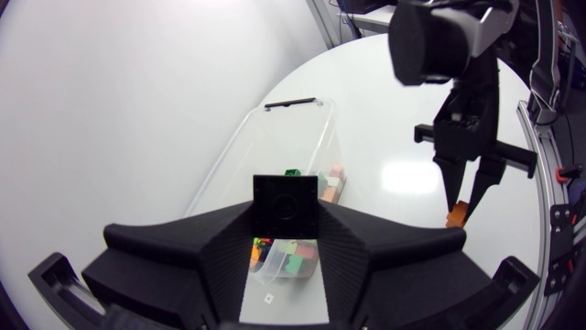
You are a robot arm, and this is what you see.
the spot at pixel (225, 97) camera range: 27.4 inches
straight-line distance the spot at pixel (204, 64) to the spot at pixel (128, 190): 17.9 inches
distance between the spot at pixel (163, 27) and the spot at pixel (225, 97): 13.2 inches
